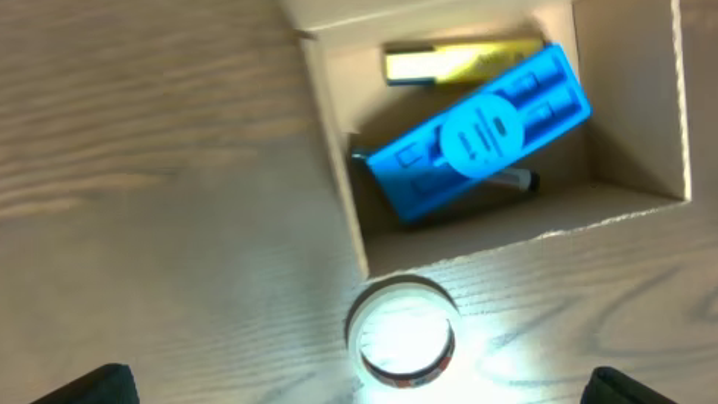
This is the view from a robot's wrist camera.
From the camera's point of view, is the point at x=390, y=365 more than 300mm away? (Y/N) Y
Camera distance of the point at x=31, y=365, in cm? 36.6cm
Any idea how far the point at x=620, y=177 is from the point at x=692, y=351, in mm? 190mm
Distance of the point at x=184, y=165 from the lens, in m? 0.344m
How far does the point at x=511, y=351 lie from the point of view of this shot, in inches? 15.2in
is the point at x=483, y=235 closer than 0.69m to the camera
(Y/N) Y
